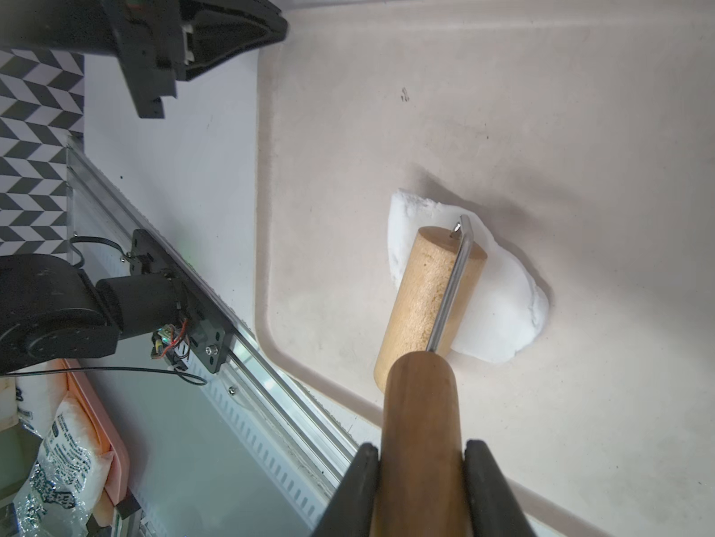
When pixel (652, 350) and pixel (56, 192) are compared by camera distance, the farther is pixel (56, 192).
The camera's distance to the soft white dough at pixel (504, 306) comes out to 0.180 meters.
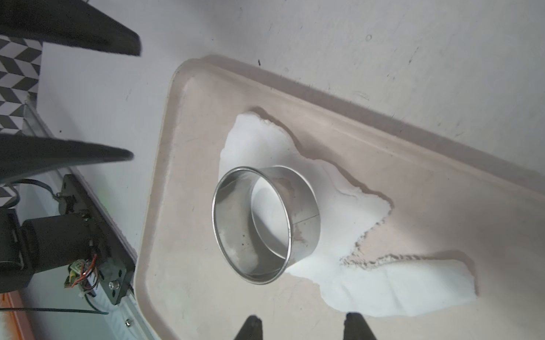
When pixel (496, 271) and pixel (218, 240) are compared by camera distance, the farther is pixel (218, 240).
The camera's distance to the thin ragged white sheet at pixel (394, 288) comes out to 0.143 meters.
